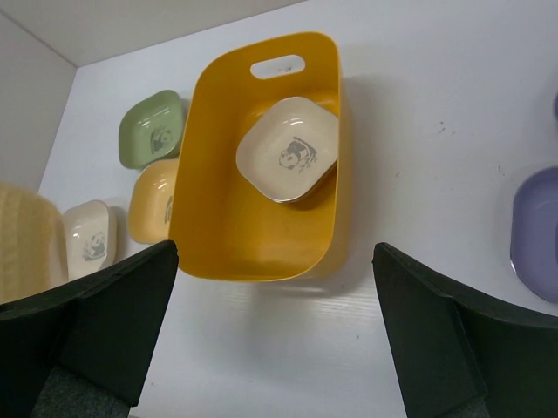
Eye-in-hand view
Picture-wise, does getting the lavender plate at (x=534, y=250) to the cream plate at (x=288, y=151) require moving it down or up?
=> up
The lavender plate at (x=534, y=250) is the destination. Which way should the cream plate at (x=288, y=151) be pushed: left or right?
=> right
